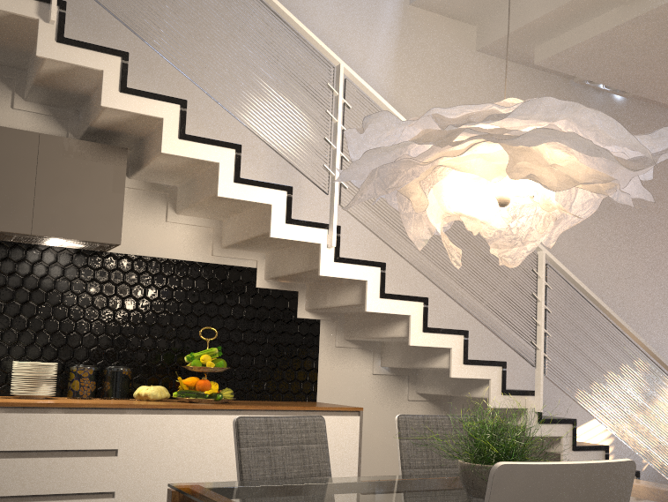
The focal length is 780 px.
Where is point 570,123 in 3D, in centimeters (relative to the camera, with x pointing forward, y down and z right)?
(240, -39, 73)

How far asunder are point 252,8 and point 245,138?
1086 millimetres

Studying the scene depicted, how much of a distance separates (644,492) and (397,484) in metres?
0.87

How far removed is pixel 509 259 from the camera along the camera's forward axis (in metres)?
2.67

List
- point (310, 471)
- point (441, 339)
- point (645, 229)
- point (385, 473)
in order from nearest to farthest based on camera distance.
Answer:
point (310, 471) → point (441, 339) → point (385, 473) → point (645, 229)

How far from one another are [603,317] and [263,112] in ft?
8.51

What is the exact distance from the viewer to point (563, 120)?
2.41 meters

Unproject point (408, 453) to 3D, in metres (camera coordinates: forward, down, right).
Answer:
(3.28, 0.87, 0.32)

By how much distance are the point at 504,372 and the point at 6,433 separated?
2.74 metres

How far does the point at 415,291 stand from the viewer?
5.49m

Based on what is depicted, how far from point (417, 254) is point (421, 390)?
1.32 metres

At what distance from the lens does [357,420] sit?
4.46m

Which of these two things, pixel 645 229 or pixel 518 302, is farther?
pixel 645 229

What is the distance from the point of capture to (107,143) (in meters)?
4.50

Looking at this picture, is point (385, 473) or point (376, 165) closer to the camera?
point (376, 165)

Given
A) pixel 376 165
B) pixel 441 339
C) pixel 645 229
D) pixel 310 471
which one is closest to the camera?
pixel 376 165

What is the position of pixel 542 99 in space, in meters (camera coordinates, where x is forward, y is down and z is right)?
(2.14, -0.41, 0.57)

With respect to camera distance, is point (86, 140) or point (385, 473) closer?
point (86, 140)

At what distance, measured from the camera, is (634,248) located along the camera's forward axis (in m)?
6.60

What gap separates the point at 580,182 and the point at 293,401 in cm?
297

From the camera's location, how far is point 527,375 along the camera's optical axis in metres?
5.89

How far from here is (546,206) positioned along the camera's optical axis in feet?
8.82

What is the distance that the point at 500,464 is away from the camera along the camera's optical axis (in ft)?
5.29
